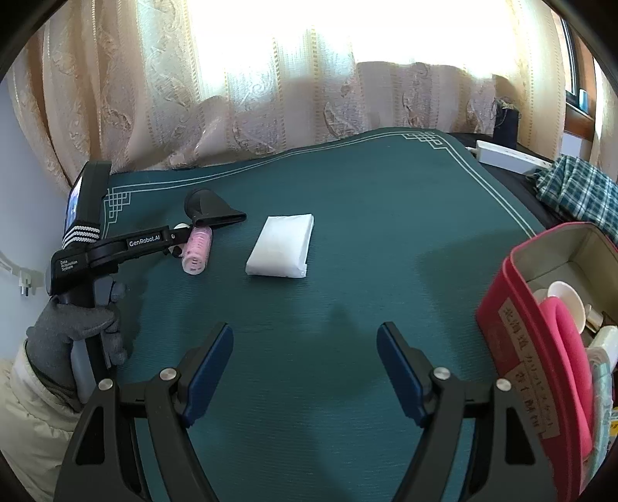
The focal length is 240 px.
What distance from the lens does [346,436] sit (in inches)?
4.41

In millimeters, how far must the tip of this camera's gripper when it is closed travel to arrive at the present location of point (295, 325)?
48

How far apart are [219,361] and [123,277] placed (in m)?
0.298

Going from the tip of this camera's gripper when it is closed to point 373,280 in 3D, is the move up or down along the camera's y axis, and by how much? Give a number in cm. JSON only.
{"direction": "up", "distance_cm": 2.3}

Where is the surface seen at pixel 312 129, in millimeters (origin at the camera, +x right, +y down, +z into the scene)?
(15, -254, 397)

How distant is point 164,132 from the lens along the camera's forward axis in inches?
13.05

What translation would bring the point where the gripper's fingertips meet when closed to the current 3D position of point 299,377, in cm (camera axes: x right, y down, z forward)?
(-0.5, 4.0, 1.7)

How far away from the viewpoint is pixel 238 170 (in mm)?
423

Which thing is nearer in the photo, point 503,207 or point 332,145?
point 503,207

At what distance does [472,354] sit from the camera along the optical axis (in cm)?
12.3

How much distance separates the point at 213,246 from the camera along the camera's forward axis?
0.268m

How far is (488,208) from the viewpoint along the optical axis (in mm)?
211

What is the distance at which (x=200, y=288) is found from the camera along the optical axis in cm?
22.5

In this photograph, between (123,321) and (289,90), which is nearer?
(123,321)

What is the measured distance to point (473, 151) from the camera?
0.978ft

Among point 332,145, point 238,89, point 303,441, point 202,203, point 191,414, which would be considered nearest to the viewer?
point 191,414

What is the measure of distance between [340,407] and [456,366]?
8.1 centimetres

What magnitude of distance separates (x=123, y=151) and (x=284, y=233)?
422 mm

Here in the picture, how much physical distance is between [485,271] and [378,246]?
10.4 centimetres

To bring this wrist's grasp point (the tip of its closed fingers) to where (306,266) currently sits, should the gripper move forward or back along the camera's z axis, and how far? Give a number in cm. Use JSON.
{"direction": "forward", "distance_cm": 7.4}

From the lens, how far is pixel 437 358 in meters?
0.131

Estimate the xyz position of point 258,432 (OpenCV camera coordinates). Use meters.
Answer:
(-0.030, 0.109, 0.124)

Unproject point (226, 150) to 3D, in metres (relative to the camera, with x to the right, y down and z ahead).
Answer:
(-0.146, -0.214, 0.394)

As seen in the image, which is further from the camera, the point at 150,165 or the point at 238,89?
the point at 150,165

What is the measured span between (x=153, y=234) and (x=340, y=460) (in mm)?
236

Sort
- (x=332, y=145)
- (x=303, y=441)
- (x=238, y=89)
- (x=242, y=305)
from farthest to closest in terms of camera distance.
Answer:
(x=332, y=145) → (x=238, y=89) → (x=242, y=305) → (x=303, y=441)

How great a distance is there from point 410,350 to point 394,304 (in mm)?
84
